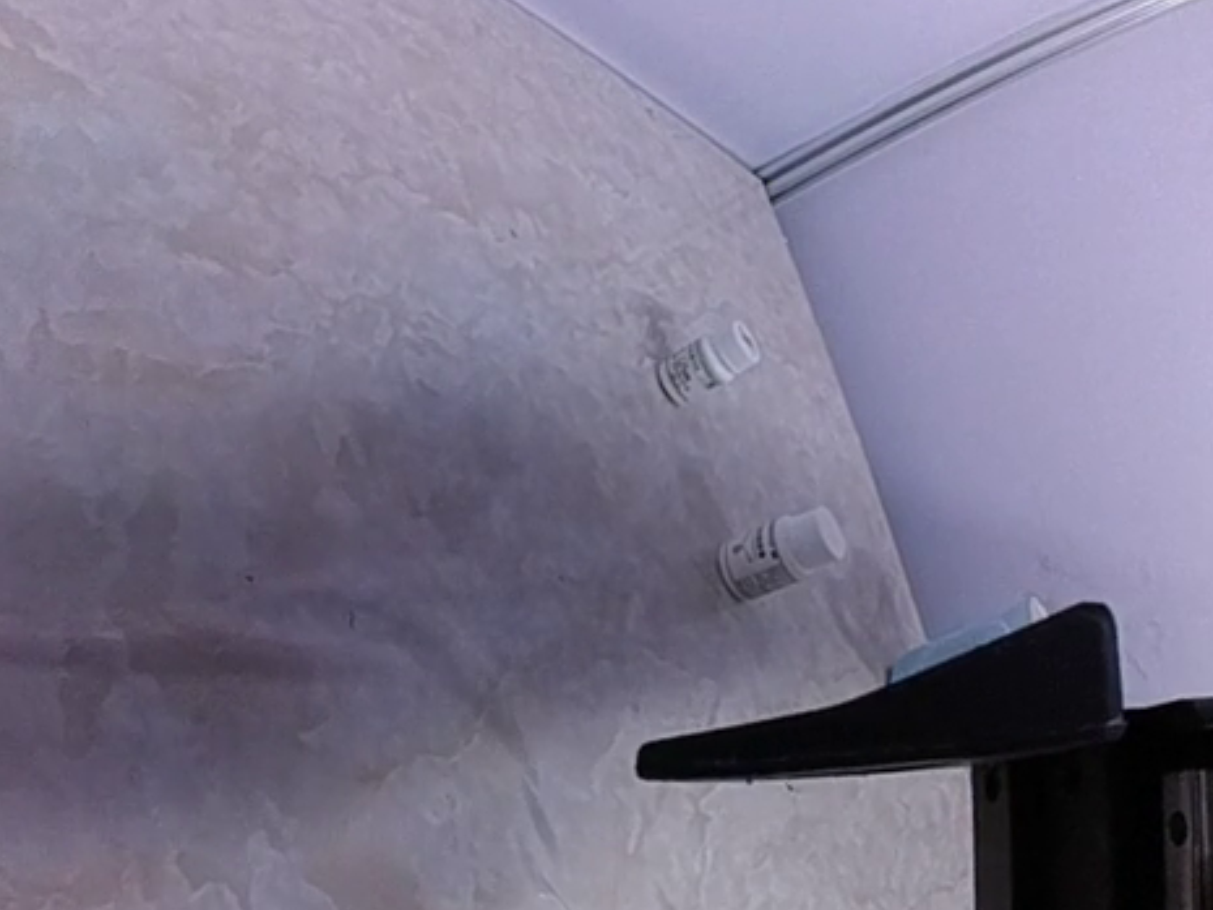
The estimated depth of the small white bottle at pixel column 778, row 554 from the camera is 46.2 centimeters.
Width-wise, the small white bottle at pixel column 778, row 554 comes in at 3.2 centimeters.
